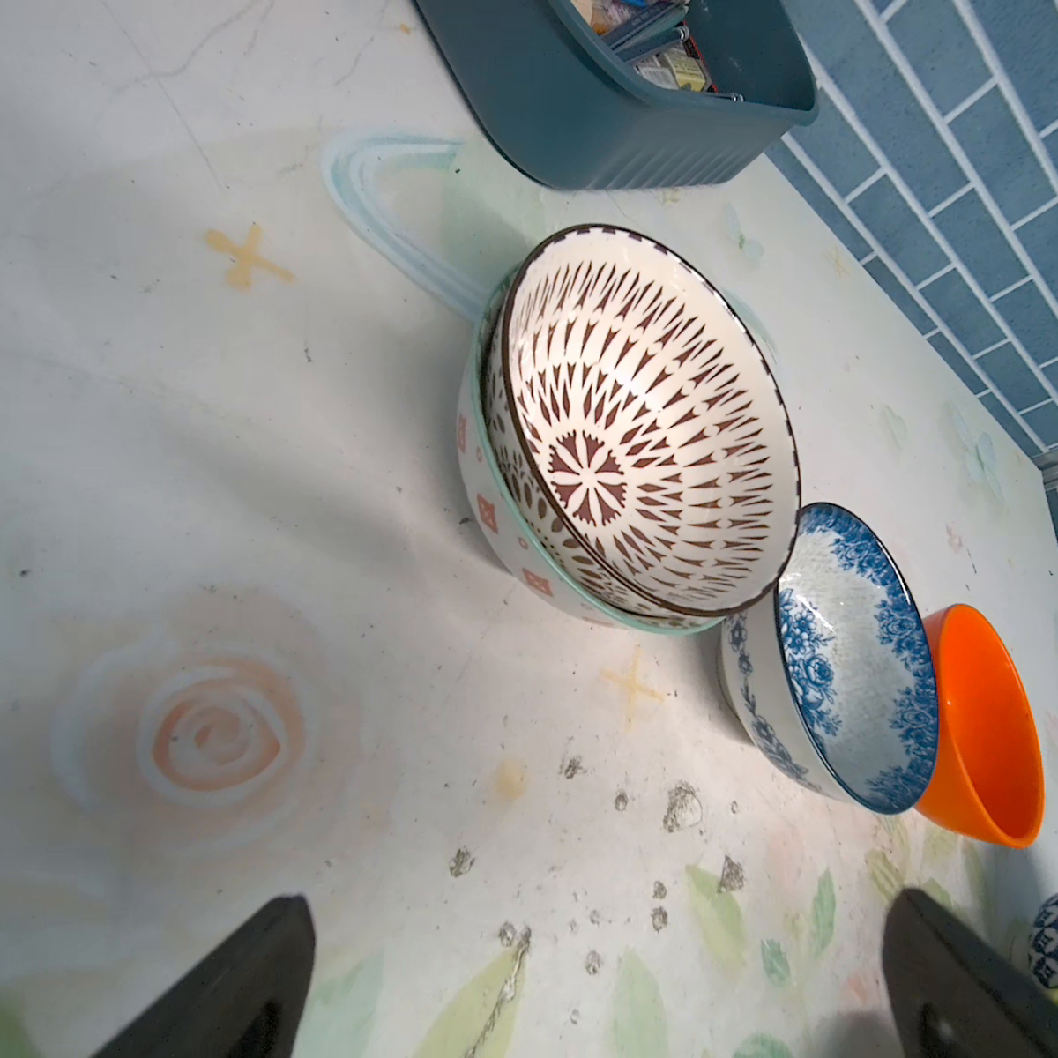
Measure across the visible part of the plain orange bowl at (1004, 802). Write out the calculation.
True size: about 10.8 cm
Opposite edges: (979, 839), (988, 622)
Apparent size = sqrt((988 - 979)^2 + (839 - 622)^2) = 217 px
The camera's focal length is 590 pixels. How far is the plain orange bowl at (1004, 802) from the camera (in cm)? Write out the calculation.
Distance from the camera = focal length * true size / apparent size = 590 * 10.8 / 217 = 29.4 cm
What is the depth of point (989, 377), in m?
0.698
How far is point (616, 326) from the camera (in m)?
0.211
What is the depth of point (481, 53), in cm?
24.2
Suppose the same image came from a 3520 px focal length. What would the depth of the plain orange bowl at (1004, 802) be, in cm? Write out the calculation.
Distance from the camera = focal length * true size / apparent size = 3520 * 10.8 / 217 = 175.2 cm
